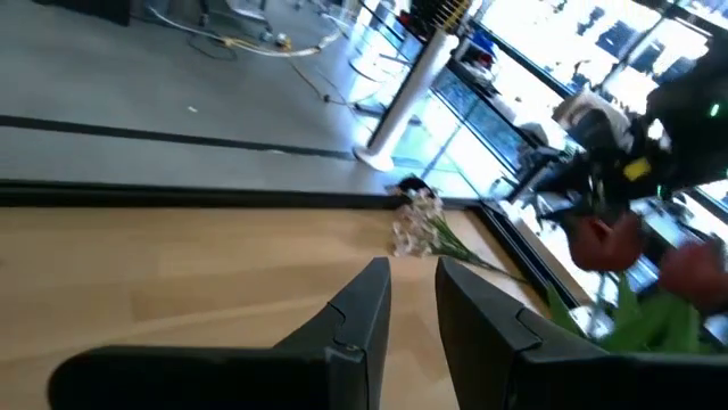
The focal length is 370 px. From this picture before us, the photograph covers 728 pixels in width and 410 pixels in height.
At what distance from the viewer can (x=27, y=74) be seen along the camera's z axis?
1.687m

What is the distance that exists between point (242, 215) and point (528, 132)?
1.899 m

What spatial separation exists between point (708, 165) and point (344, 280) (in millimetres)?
420

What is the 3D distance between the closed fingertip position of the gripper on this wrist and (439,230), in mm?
554

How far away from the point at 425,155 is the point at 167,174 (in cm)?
207.8

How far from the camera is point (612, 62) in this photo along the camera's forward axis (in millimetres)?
3028

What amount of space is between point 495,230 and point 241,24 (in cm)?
336.9

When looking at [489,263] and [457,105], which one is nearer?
[489,263]

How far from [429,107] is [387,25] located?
1.158 metres

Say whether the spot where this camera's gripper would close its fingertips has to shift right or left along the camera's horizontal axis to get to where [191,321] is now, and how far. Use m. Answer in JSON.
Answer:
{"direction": "left", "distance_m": 0.186}

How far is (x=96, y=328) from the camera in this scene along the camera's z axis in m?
0.324

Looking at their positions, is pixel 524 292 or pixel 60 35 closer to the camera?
pixel 524 292

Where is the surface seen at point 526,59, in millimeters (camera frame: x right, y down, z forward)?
(1513, -1420, 3489)

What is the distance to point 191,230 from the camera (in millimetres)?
440

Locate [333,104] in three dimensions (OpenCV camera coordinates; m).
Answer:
(-0.276, -0.858, 3.025)

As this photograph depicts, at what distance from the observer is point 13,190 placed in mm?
359

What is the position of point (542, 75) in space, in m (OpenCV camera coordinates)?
(1.624, -1.236, 3.402)

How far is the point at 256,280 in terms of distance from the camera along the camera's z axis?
0.433 meters

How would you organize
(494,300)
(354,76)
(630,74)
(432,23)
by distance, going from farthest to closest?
(354,76), (630,74), (432,23), (494,300)

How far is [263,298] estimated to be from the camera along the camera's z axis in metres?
0.421

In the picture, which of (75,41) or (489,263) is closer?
(489,263)

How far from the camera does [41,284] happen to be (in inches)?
12.91

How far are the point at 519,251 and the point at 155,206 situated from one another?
66.2 cm

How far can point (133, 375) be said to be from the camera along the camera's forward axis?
0.035 m

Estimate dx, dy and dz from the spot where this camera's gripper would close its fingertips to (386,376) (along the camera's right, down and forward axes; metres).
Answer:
(0.012, 0.175, 0.316)

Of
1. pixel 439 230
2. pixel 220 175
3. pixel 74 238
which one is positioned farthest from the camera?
pixel 220 175

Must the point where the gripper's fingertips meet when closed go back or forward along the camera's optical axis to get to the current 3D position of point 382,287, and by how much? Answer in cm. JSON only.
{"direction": "back", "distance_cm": 2.8}
